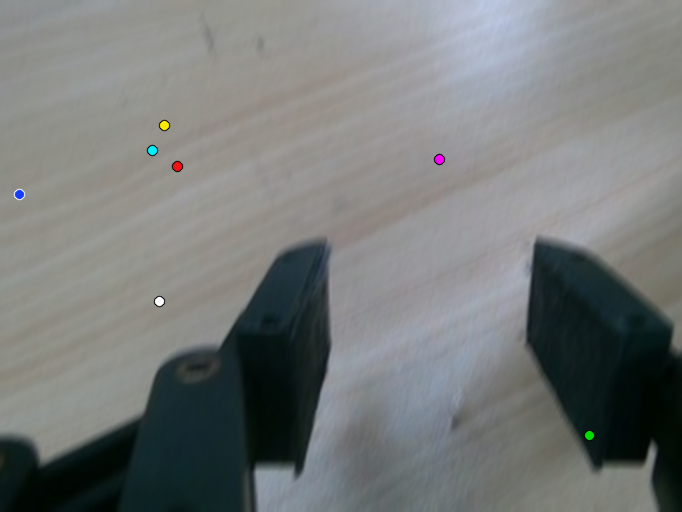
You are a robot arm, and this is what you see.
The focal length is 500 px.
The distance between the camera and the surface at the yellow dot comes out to 206 mm.
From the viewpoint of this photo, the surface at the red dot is 193 mm away.
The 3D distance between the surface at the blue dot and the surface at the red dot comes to 62 mm.
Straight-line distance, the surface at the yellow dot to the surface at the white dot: 81 mm.
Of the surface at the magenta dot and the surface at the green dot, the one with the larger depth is the surface at the magenta dot.
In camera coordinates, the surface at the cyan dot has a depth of 200 mm.
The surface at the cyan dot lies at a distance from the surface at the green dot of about 181 mm.
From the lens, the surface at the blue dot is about 198 mm away.
